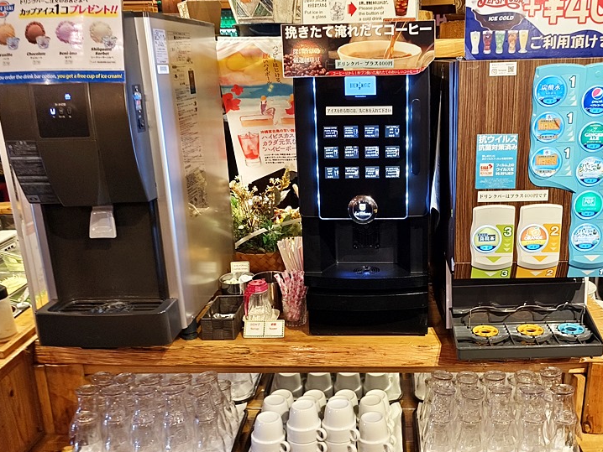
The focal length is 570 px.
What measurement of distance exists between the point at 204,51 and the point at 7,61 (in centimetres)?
50

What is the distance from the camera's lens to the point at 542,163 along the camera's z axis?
1226 mm

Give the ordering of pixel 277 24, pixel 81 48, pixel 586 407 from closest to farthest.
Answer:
1. pixel 81 48
2. pixel 586 407
3. pixel 277 24

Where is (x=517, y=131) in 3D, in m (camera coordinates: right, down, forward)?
(0.47, -0.21, 1.21)

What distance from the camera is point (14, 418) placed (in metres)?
1.53

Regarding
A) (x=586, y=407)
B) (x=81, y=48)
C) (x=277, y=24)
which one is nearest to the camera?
(x=81, y=48)

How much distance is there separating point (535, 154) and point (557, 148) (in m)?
0.05

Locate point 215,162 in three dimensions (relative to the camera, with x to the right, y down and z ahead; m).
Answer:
(-0.24, -0.18, 1.64)

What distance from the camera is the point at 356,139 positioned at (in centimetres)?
130

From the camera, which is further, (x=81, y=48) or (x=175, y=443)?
(x=175, y=443)

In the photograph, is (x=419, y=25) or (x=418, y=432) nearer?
(x=419, y=25)

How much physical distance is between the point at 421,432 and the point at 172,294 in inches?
29.8

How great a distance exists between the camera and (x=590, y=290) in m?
1.68

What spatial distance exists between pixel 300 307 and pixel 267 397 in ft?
0.96

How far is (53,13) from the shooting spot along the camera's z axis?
3.97 feet

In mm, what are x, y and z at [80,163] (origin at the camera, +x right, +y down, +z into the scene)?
(-468, -135, 1259)

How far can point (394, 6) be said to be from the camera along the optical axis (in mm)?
1281

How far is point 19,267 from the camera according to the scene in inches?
84.7

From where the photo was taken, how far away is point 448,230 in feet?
4.46

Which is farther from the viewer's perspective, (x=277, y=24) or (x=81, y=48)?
(x=277, y=24)

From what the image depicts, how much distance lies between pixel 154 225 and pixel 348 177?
47 cm

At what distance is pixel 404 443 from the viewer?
1.54 metres

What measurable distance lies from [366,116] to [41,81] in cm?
68
